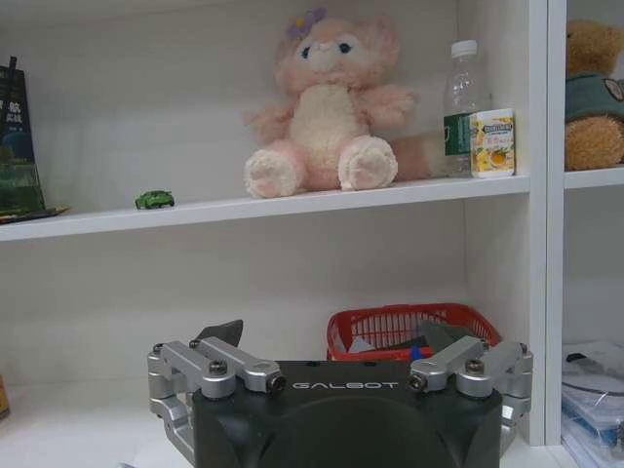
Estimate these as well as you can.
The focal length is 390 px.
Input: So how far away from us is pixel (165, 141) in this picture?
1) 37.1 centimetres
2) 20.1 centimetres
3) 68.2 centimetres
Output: 3)
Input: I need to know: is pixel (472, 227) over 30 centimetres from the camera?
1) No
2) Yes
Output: 2)
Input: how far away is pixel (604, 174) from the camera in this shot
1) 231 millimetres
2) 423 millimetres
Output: 2)
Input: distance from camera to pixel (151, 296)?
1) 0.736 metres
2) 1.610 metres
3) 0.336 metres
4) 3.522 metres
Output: 1)
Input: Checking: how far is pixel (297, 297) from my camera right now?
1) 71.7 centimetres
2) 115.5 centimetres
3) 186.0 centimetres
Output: 1)
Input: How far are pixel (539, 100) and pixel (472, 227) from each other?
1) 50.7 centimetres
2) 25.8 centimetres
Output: 2)
